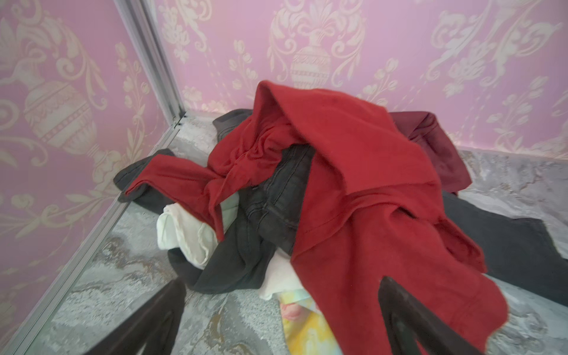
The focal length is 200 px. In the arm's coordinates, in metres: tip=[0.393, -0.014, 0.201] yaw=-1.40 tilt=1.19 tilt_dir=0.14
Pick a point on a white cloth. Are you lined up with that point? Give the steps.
White cloth: at (184, 234)
Going straight down, the gripper lands at: (269, 332)
Error right in the picture ≈ -0.103 m
Error up in the picture ≈ 0.083 m
Picture right, in the arm's axes = (cos(yaw), sin(yaw)) = (cos(-1.40), sin(-1.40)) = (0.170, -0.985)
Picture up, in the arm's axes = (-sin(yaw), cos(yaw)) = (0.985, 0.170)
Move = error right * picture right + error up * picture up = -0.103 * (0.170, -0.985) + 0.083 * (0.985, 0.170) = (0.064, 0.116) m
Goal = tip + move = (0.393, -0.014) + (0.064, 0.116) = (0.457, 0.102) m
Length of the move = sqrt(0.064^2 + 0.116^2) = 0.132 m
Lined up (within 0.02 m)? 0.132 >= 0.02, so no
